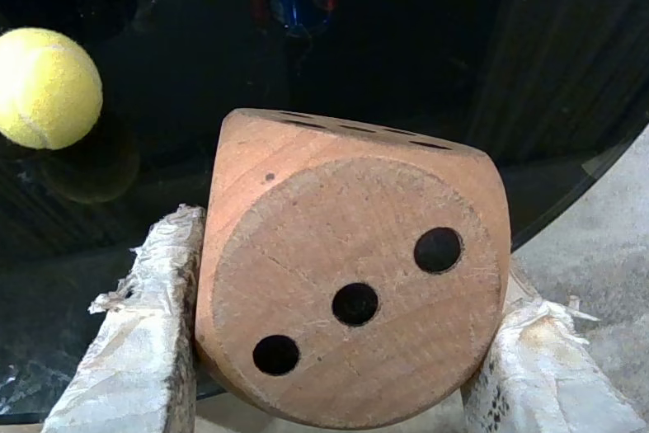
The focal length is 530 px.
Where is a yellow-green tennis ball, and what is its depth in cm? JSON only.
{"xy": [39, 93], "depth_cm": 27.6}
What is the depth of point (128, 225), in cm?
29.6
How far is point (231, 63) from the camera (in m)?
0.334
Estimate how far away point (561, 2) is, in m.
0.325
